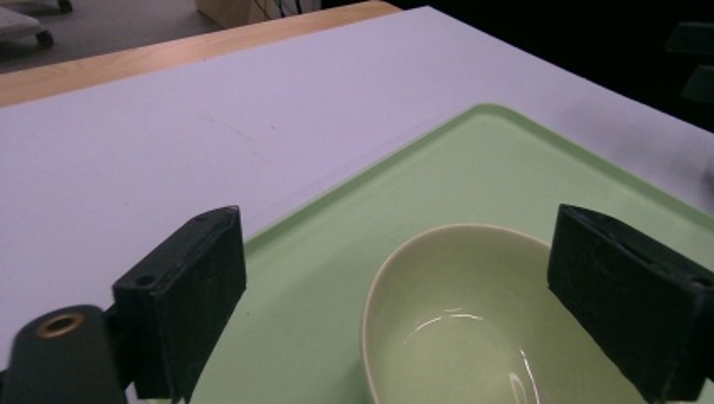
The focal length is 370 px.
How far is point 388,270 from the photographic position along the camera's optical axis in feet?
0.533

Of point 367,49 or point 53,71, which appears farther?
point 367,49

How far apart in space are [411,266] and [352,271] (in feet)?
0.177

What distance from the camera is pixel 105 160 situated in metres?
0.258

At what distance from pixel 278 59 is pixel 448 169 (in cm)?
22.4

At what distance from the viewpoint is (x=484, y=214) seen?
27.6 cm

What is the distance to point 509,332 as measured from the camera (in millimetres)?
206

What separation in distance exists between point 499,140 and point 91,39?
67.13 inches

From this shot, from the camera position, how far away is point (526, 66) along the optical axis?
0.483 m

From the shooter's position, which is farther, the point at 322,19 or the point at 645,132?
the point at 322,19

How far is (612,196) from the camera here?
12.31 inches

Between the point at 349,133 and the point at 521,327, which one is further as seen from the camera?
the point at 349,133

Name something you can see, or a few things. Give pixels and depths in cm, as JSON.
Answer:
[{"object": "bowl", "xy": [472, 320], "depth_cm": 21.3}]

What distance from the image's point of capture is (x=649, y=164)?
36.1cm

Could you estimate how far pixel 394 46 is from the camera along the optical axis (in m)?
0.466

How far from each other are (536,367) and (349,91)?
288 mm

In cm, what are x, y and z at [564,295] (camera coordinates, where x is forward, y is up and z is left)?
(9.0, -2.3, -5.2)

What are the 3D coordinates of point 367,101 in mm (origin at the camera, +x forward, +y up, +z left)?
(364, 100, -11)
